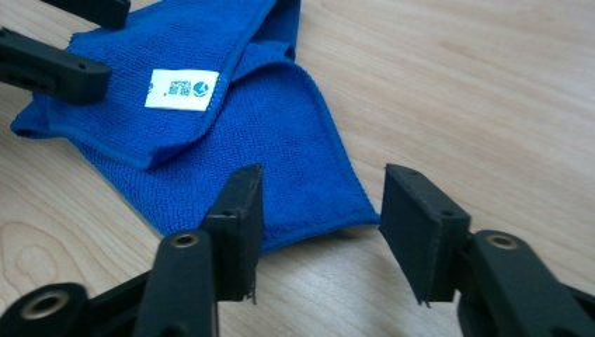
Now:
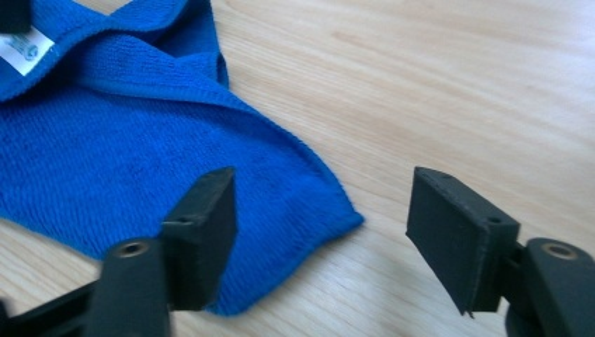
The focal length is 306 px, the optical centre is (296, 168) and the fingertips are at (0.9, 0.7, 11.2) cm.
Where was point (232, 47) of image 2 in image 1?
[333, 50]
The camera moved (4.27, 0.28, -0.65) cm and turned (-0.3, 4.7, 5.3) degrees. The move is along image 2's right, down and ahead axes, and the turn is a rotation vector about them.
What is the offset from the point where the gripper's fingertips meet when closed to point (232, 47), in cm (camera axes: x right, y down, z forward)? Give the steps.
Match in image 1: (333, 50)
Lens distortion: small
With the camera's turn undone = (333, 50) rotated by (0.3, -4.7, -5.3) degrees = (297, 47)
Shift in x = 297 - 232 = 65 px
Pixels from centre = 297 - 296 = 1 px
Depth = (focal length * move right - pixels from centre * move ahead) / shift = (306 * 4.27 - 1 * (-0.65)) / 65 = (1306.62 - (-0.65)) / 65 = 1307.27 / 65 = 20.1 cm
Right of the camera = (x - centre x) * depth / focal length = (232 - 296) * 20.1 / 306 = -4.2 cm
Down from the camera = (y - centre y) * depth / focal length = (47 - 168) * 20.1 / 306 = -7.9 cm
From the fingertips = (right, down, depth) - fingertips = (-4.2, -7.9, 20.1) - (0.9, 0.7, 11.2) = (-5.1, -8.6, 8.9) cm
Between the fingers? no
